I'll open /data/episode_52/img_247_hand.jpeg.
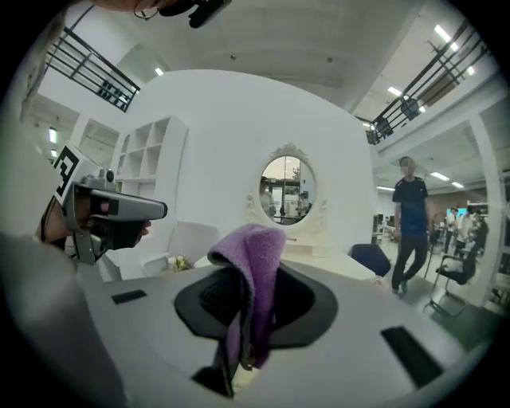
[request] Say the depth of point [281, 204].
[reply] It's about 954 mm away.
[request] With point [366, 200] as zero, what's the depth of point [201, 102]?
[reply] That's about 259 mm.
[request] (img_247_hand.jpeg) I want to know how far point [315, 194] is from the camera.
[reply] The camera is 902 mm from point [315, 194].
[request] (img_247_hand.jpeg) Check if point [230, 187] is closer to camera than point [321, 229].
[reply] No.
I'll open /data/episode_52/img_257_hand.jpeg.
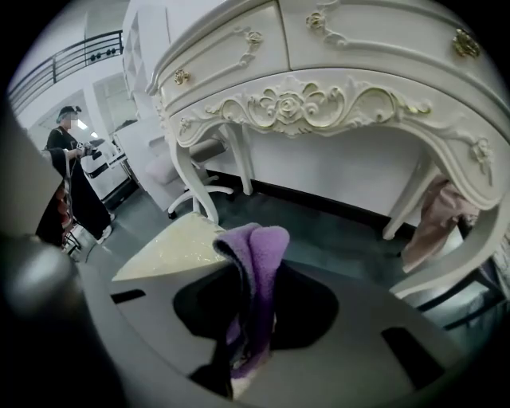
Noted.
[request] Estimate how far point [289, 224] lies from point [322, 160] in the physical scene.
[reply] ~385 mm
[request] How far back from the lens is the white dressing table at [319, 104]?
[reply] Approximately 108 mm.
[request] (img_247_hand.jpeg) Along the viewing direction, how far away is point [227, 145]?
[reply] I'd estimate 1020 mm.
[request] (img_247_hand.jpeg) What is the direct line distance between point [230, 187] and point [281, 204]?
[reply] Straight line: 448 mm.
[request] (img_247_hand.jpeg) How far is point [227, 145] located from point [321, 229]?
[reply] The distance is about 1075 mm.
